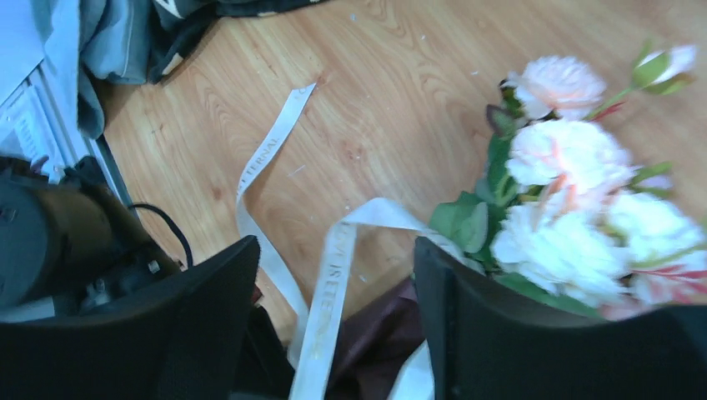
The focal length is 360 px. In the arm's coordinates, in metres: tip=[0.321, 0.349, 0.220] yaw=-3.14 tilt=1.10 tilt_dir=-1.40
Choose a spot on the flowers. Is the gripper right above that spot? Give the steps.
Flowers: at (567, 208)
Where the gripper would land: (410, 259)
Offset right in the picture ~ 0.107 m
Offset up in the picture ~ 0.024 m
Picture right, in the arm's axes = (cos(yaw), sin(yaw)) = (cos(-3.14), sin(-3.14)) = (-1.000, -0.002)
Picture up, in the arm's axes = (-sin(yaw), cos(yaw)) = (0.002, -1.000)
Move = offset right * picture right + offset up * picture up = 0.107 * (-1.000, -0.002) + 0.024 * (0.002, -1.000) = (-0.107, -0.024) m
New position = tip + move = (0.321, 0.349) + (-0.107, -0.024) = (0.214, 0.325) m
Distance to move = sqrt((-0.107)**2 + (-0.024)**2) = 0.110 m
Lined up (within 0.02 m)? 0.110 >= 0.02, so no
